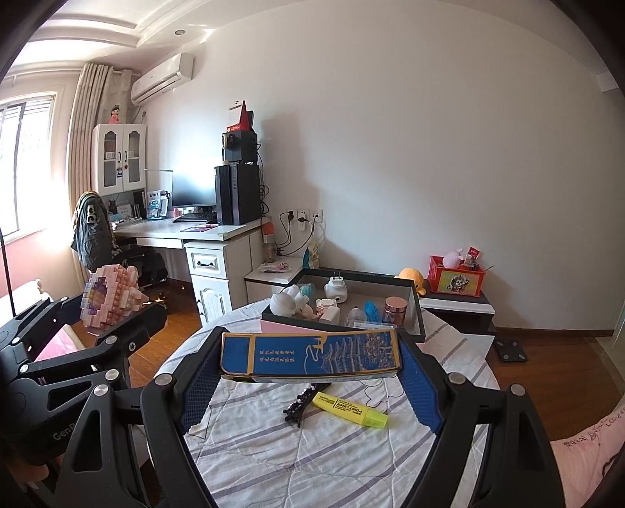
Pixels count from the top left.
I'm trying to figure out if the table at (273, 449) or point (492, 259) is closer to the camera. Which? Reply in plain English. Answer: Of the table at (273, 449) and point (492, 259), nearest the camera position is the table at (273, 449).
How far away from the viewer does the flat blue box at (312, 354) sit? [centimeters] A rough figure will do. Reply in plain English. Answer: Relative to the camera, the flat blue box at (312, 354) sits at a depth of 10 cm.
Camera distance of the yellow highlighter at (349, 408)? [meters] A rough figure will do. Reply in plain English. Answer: The estimated depth of the yellow highlighter at (349, 408) from the camera is 0.27 m.
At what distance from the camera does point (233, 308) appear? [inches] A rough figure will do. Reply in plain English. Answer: From the lens, point (233, 308) is about 53 in away.
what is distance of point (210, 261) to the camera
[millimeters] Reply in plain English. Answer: Relative to the camera, point (210, 261) sits at a depth of 1271 mm.
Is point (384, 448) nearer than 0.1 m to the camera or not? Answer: no
